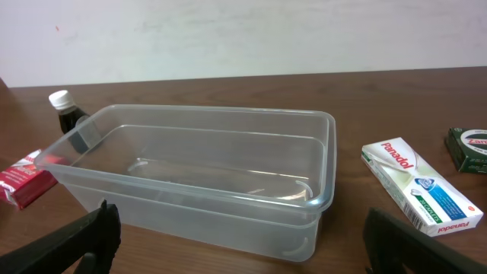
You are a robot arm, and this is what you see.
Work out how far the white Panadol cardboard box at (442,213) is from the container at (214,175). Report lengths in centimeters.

Approximately 25.7 cm

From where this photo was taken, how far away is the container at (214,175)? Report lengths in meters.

Approximately 0.349 m

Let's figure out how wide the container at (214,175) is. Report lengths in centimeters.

Approximately 15.3 cm

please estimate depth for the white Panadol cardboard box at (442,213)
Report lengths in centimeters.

Approximately 22.8 cm

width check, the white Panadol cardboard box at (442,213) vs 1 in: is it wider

Yes

